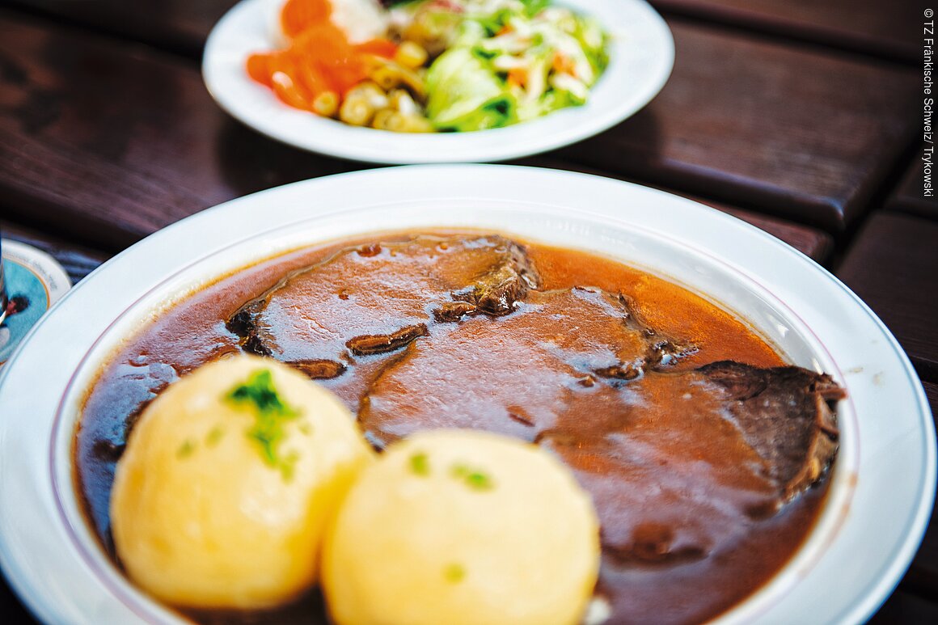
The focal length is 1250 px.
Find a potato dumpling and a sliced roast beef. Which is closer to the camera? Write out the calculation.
Potato dumpling: pixel (233, 485), depth: about 31.3 cm
Sliced roast beef: pixel (513, 367), depth: about 38.4 cm
Compare the depths: 31.3 < 38.4
Closer: potato dumpling
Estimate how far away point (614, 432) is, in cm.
36.3
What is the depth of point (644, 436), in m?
0.362
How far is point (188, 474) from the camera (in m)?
0.315
